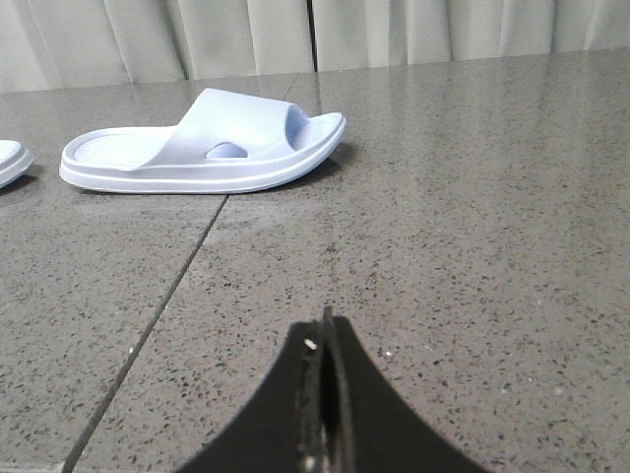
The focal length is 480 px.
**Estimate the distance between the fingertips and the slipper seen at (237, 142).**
About 27.0 centimetres

